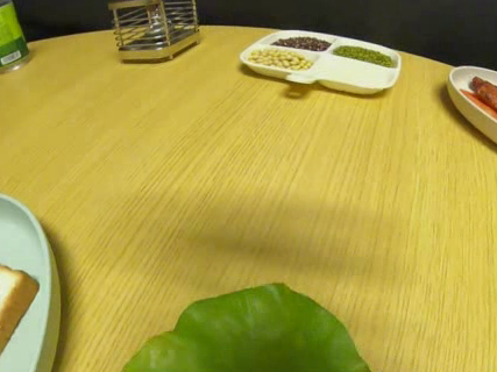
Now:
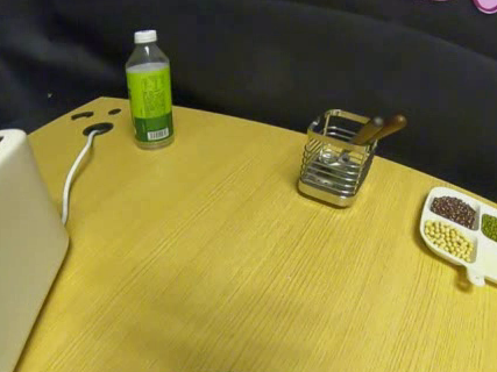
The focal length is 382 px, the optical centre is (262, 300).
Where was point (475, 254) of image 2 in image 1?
[311, 64]
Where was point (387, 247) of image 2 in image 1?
[201, 81]
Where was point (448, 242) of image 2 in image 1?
[275, 60]
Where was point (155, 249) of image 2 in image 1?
out of view
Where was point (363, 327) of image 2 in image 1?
[140, 147]
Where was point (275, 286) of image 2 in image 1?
[60, 135]
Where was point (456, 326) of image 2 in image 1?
[272, 131]
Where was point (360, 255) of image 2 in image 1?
[164, 92]
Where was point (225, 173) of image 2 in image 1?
[61, 69]
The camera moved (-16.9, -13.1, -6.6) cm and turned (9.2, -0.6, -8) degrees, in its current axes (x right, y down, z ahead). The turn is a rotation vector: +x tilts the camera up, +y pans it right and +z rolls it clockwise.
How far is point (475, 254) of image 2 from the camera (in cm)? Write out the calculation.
Same point in image 1: (311, 64)
Lens distortion: too large to triangulate
Depth by eye ≈ 39.5 cm
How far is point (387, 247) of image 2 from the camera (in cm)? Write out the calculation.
Same point in image 1: (201, 81)
Lens distortion: too large to triangulate
Depth by eye ≈ 42.0 cm
